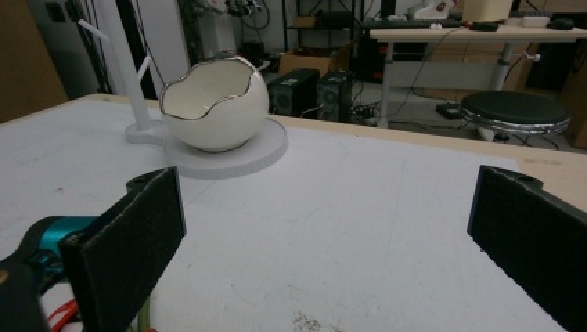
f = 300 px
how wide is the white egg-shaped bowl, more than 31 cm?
No
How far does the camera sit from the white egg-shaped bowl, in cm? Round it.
41 cm
